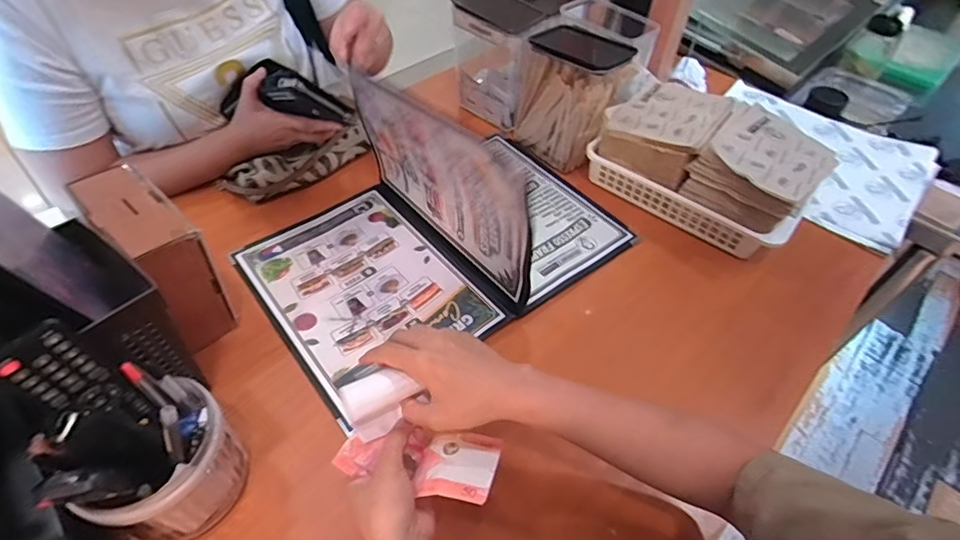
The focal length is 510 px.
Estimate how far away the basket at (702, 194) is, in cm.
72.8
